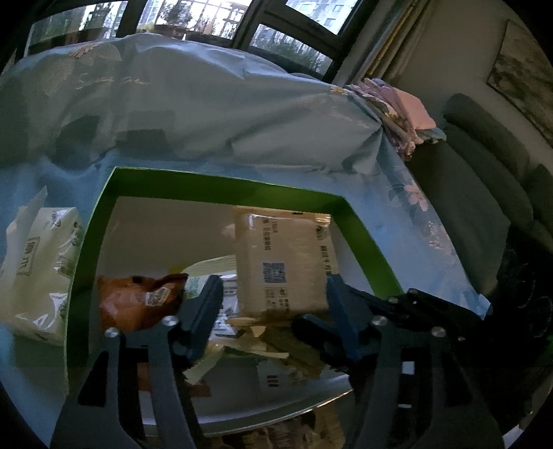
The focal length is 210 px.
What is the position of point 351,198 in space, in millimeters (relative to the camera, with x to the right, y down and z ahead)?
(158, -58, 432)

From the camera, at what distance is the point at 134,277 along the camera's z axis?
4.68 inches

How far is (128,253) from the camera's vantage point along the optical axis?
0.485ft

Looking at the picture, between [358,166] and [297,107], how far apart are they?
236 millimetres

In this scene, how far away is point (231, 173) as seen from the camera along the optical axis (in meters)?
0.327

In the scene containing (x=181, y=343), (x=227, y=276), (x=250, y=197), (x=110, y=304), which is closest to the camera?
(x=181, y=343)

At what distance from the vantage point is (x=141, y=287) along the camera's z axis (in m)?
0.111

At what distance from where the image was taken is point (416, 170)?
708 millimetres

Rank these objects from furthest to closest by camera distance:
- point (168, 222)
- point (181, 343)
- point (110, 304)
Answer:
point (168, 222), point (110, 304), point (181, 343)

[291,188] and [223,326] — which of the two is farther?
[291,188]

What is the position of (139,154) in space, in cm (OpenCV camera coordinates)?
(-22.1, -11.5, 27.4)

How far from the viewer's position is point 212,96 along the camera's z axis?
0.326 m

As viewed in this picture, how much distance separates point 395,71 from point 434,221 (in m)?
1.013

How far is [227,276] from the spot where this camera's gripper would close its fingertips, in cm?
4.1

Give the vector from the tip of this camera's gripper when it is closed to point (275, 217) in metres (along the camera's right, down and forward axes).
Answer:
(-0.001, -0.040, 0.007)

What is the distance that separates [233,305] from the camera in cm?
12.6

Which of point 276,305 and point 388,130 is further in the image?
point 388,130

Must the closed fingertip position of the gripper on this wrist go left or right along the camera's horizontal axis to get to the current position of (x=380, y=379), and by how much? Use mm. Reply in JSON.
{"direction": "right", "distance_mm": 31}

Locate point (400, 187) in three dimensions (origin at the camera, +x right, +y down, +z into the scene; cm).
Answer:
(38.3, -12.0, 57.4)

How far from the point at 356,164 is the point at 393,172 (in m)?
0.157

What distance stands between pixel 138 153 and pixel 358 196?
451 millimetres

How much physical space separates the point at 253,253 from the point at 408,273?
339 millimetres

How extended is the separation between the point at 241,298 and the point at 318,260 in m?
0.051

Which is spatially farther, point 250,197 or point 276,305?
point 250,197

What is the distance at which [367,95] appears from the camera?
24.14 inches

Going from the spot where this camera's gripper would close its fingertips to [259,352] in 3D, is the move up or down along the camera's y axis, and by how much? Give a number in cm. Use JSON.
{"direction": "down", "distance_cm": 4.4}

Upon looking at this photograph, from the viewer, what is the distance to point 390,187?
583mm
